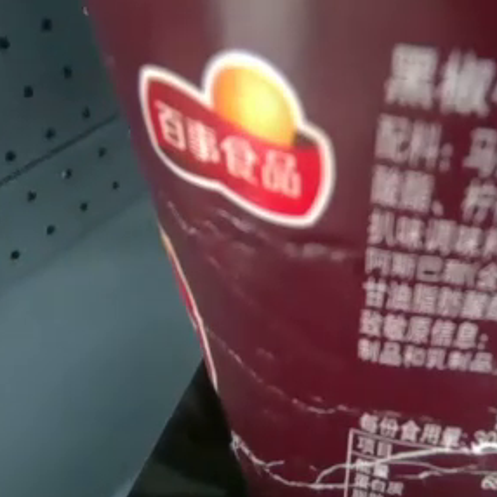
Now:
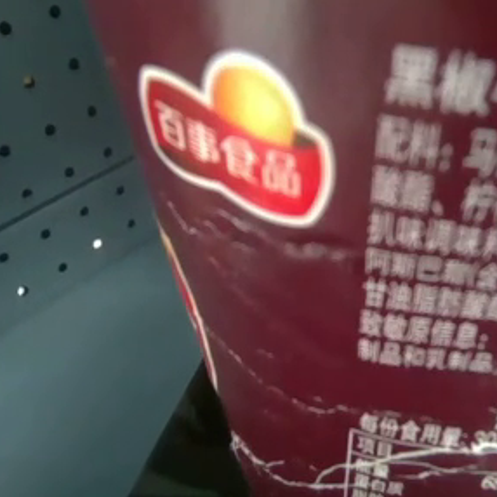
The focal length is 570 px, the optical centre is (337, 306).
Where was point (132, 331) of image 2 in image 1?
[126, 294]
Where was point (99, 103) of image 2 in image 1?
[75, 64]
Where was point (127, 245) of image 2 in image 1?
[114, 208]
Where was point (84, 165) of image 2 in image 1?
[64, 127]
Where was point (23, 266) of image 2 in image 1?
[12, 230]
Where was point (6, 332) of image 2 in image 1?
[0, 296]
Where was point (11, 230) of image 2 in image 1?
out of view
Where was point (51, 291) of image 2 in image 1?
[41, 254]
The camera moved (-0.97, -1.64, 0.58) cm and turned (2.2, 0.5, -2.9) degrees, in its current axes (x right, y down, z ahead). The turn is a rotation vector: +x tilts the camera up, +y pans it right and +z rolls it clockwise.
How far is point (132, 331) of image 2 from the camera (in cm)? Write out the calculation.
In image 1: (126, 294)
Lens distortion: small
With the camera's turn undone = (126, 294) rotated by (-2.2, -0.5, 2.9) degrees = (121, 305)
Disparity in y = 305 - 331 = -26 px
Pixels from centre = 305 - 306 = -1 px
Depth = (focal length * move down - pixels from centre * move ahead) / disparity = (570 * (-1.64) - (-1) * 0.58) / (-26) = (-934.8 - (-0.58)) / (-26) = -934.22 / (-26) = 35.9 cm
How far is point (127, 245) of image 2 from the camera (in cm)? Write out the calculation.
In image 1: (114, 208)
Lens distortion: small
With the camera's turn undone = (114, 208) rotated by (-2.2, -0.5, 2.9) degrees = (114, 219)
Disparity in y = 219 - 245 = -26 px
Pixels from centre = 219 - 306 = -87 px
Depth = (focal length * move down - pixels from centre * move ahead) / disparity = (570 * (-1.64) - (-87) * 0.58) / (-26) = (-934.8 - (-50.46)) / (-26) = -884.34 / (-26) = 34.0 cm
